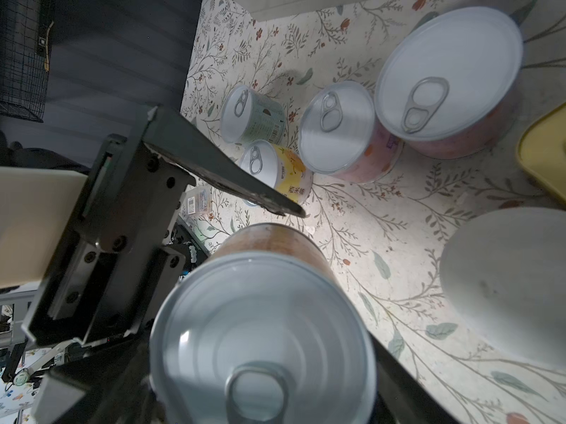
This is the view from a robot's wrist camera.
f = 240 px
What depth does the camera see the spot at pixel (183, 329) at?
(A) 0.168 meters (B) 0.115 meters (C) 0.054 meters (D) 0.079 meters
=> (D)
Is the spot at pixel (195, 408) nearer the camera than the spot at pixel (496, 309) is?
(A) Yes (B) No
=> (A)
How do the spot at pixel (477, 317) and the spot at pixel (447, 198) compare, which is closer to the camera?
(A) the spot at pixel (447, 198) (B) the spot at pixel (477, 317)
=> (B)
